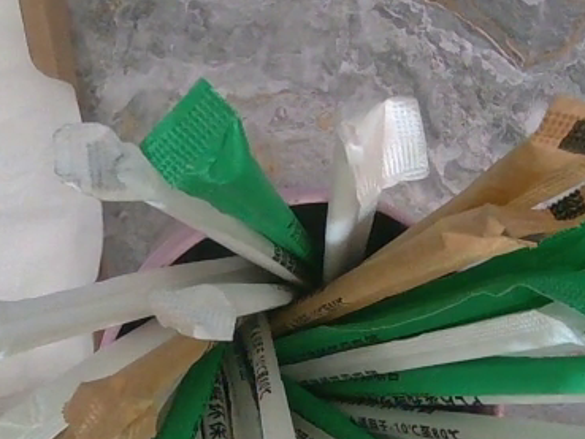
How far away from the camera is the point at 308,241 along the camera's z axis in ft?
0.471

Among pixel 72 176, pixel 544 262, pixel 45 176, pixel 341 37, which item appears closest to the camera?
pixel 72 176

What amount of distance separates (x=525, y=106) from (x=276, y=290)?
0.730 ft

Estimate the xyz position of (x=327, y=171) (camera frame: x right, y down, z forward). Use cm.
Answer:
(1.7, -2.3, 30.3)

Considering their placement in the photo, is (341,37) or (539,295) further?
(341,37)

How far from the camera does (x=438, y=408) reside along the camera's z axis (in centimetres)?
15.4

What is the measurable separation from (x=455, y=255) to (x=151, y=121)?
214 mm

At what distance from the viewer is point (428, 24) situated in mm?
306

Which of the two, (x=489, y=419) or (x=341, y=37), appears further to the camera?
(x=341, y=37)

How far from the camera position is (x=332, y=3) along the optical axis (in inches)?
11.76

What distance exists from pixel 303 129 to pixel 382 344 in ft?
0.573

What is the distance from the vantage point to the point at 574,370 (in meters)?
0.107

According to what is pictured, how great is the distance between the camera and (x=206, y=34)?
0.956 feet

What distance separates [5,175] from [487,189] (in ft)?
0.712

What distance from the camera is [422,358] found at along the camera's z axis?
13.7 centimetres

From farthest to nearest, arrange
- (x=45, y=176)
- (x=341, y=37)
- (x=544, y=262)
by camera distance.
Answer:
(x=341, y=37) → (x=45, y=176) → (x=544, y=262)

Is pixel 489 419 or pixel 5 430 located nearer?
pixel 5 430

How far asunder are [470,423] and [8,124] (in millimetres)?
212

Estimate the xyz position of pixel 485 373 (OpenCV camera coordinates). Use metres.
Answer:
(0.041, 0.032, 0.129)

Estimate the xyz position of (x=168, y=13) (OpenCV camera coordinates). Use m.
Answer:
(-0.056, -0.094, 0.288)

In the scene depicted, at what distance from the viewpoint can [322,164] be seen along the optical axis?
0.303 meters

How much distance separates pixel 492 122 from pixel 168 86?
16.0cm

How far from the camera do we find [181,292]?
0.103 meters
